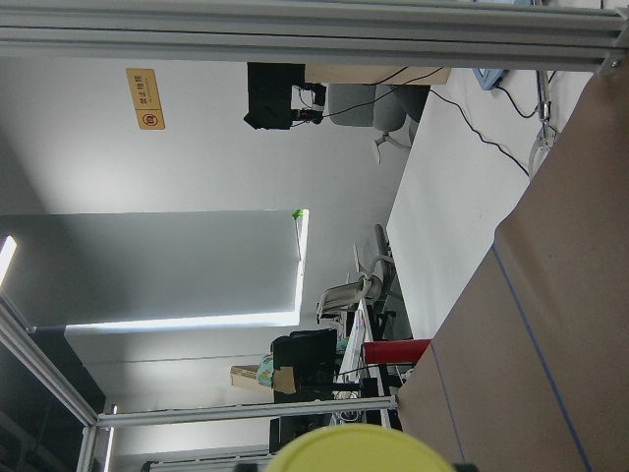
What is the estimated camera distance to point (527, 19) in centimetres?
47.1

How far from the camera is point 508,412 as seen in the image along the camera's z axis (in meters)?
0.794

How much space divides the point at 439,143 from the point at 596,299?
2.672ft

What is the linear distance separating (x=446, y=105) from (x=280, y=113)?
0.464 m

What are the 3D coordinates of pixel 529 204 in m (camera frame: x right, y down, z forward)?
(0.336, -0.048, 0.715)

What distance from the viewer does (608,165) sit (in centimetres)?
55.1

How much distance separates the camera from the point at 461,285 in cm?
119.9

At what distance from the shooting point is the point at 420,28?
1.533ft

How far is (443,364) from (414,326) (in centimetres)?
49.0

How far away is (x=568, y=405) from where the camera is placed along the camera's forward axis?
2.089 ft

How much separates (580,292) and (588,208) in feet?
0.369

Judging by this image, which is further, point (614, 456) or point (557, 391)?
point (557, 391)

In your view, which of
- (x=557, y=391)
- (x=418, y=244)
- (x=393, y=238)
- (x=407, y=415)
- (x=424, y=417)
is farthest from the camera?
(x=393, y=238)

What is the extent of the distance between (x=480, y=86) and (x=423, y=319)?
748 mm

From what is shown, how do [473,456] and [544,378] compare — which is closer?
[544,378]

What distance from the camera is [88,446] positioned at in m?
1.315

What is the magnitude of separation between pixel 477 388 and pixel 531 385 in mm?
195

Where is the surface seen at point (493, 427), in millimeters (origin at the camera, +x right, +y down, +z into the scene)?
(332, 359, 845)

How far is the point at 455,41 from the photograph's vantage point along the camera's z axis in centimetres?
48.2

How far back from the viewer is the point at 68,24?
429 mm

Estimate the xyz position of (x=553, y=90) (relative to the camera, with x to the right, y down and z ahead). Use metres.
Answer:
(0.422, -0.255, 0.804)

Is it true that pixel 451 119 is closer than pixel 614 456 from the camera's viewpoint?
No

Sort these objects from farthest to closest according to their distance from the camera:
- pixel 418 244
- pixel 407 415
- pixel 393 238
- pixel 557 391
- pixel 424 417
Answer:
pixel 393 238
pixel 418 244
pixel 407 415
pixel 424 417
pixel 557 391
